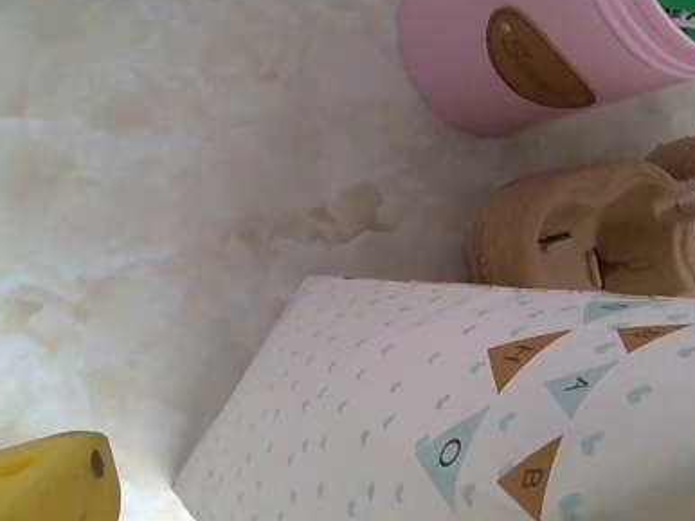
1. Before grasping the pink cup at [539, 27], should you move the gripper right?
yes
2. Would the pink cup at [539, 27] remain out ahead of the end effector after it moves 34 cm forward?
no
